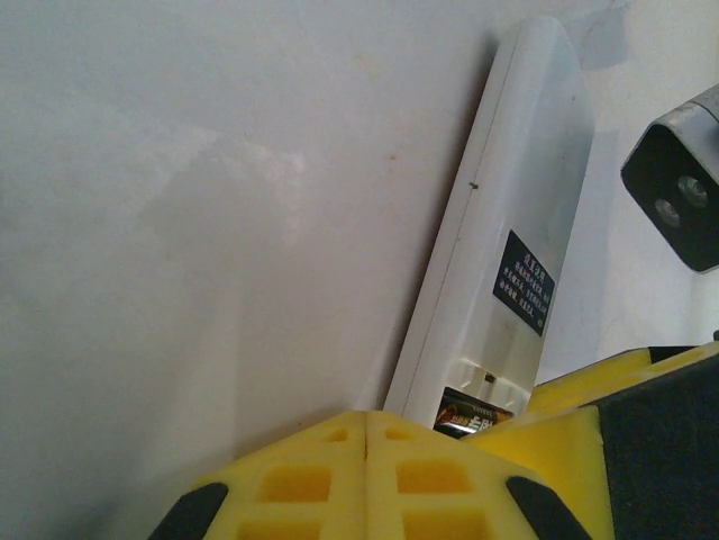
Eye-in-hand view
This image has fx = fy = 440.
[request] how far away is the spot at pixel column 604, row 96 from the camera in this shot
Give it in cm.
[reply] 22.5 centimeters or so.
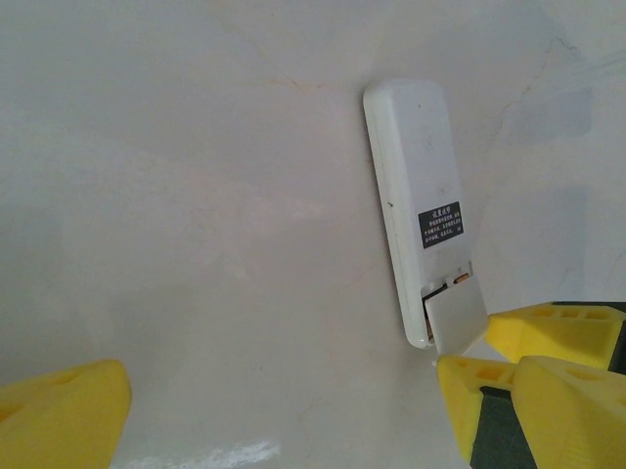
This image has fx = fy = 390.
[request] how far away is the spot at pixel column 569, row 18 from the camera in this shot
Give it in cm.
[reply] 36.5 centimeters or so.
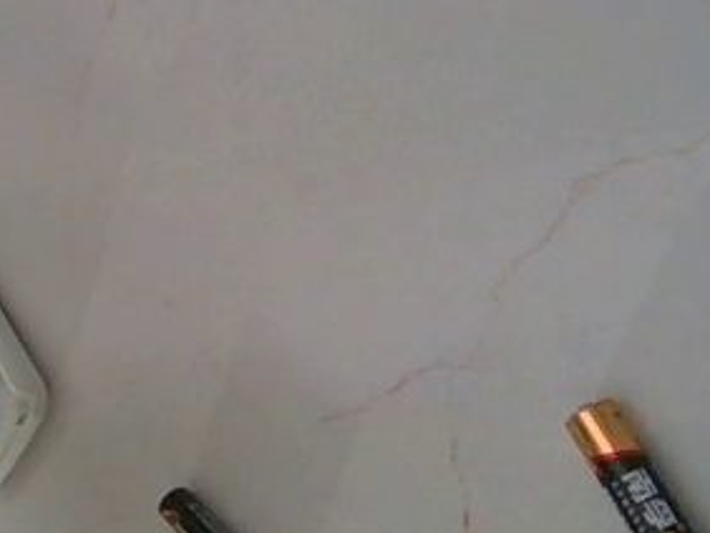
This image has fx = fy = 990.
[request] how far away is the spot at pixel column 366, row 101 from the camera in this shot
Give it in cm.
[reply] 25.0 centimeters or so.
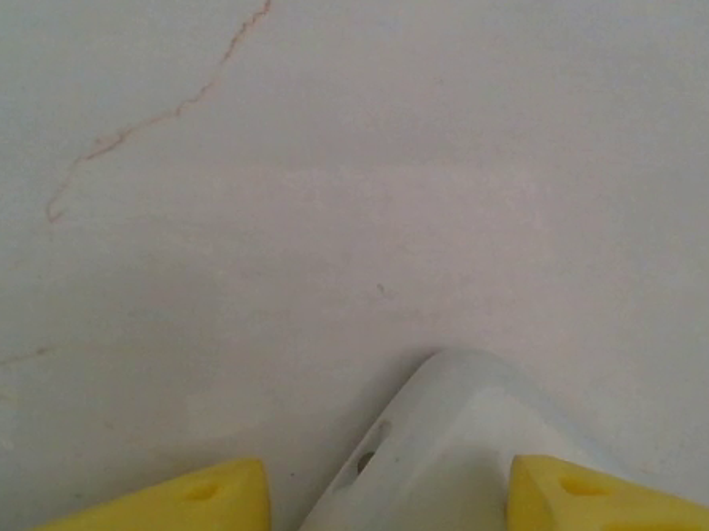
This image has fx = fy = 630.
[request] how far away is the spot at pixel column 250, row 37 from the camera in this shot
Give it in cm.
[reply] 10.5 centimeters or so.
